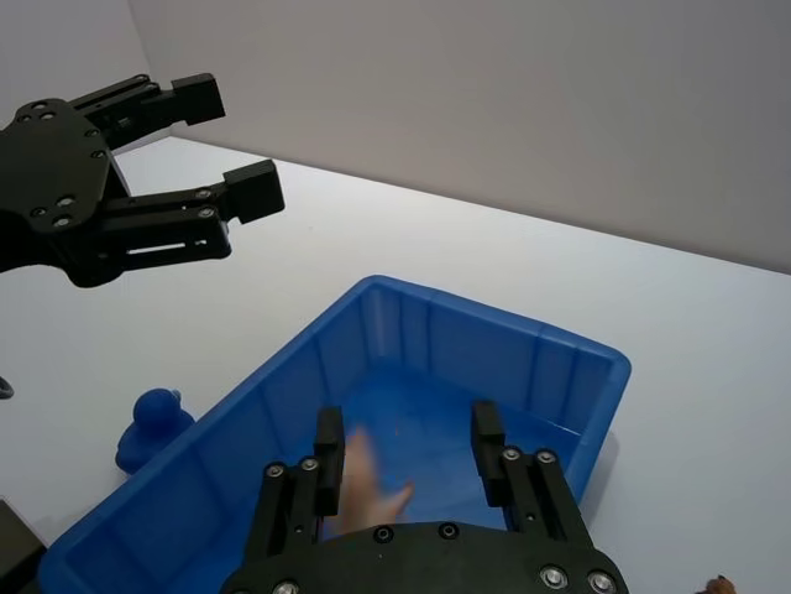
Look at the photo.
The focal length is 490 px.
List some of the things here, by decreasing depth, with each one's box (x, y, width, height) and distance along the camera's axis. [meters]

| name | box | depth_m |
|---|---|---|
| blue plastic bin | [40, 277, 590, 317] | 0.362 |
| blue rubber duck | [115, 389, 80, 85] | 0.302 |
| brown object | [332, 428, 82, 107] | 0.281 |

